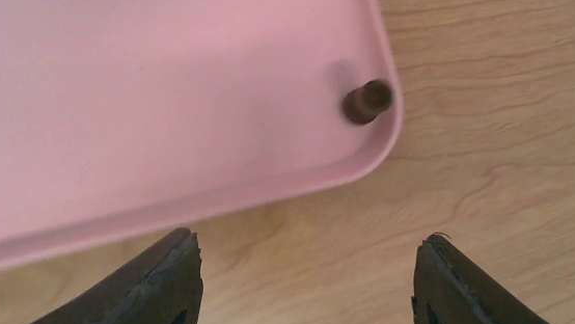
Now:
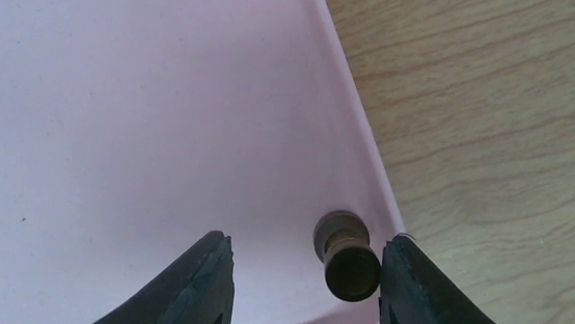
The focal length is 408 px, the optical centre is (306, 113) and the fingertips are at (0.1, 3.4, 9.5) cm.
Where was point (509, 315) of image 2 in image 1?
[460, 178]
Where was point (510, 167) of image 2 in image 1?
[465, 82]
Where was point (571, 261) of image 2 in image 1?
[500, 147]
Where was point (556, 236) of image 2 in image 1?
[492, 130]
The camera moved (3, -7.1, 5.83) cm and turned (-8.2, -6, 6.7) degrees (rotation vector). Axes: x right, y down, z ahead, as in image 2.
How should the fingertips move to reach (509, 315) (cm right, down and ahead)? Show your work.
Same point in image 1: (460, 178)
Lens distortion: small
Without the rotation = (460, 178) rotated by (8.2, 6, -6.7) degrees = (513, 99)
Shift in y = 99 - 315 = -216 px
Pixels from centre = 99 - 113 = -14 px
Depth = (focal length · move down - pixels from centre · move ahead) / shift = (408 · (-7.1) - (-14) · 5.83) / (-216) = (-2896.8 - (-81.62)) / (-216) = -2815.18 / (-216) = 13.0 cm
Right of the camera = (x - centre x) · depth / focal length = (509 - 306) · 13.0 / 408 = 6.5 cm
Down from the camera = (y - centre y) · depth / focal length = (315 - 113) · 13.0 / 408 = 6.4 cm
Offset = (right, down, depth) - fingertips = (6.5, 6.4, 13.0) - (0.1, 3.4, 9.5) = (6.4, 3.0, 3.5) cm
Between the fingers? no
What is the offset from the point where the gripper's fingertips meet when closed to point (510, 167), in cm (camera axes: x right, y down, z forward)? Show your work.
Same point in image 1: (465, 82)
Lens distortion: small
Without the rotation = (465, 82) rotated by (8.2, 6, -6.7) degrees = (513, -3)
Shift in y = -3 - 167 = -170 px
Pixels from centre = -3 - 113 = -116 px
Depth = (focal length · move down - pixels from centre · move ahead) / shift = (408 · (-7.1) - (-116) · 5.83) / (-170) = (-2896.8 - (-676.28)) / (-170) = -2220.52 / (-170) = 13.1 cm
Right of the camera = (x - centre x) · depth / focal length = (510 - 306) · 13.1 / 408 = 6.5 cm
Down from the camera = (y - centre y) · depth / focal length = (167 - 113) · 13.1 / 408 = 1.7 cm
Offset = (right, down, depth) - fingertips = (6.5, 1.7, 13.1) - (0.1, 3.4, 9.5) = (6.4, -1.7, 3.6) cm
Between the fingers? no
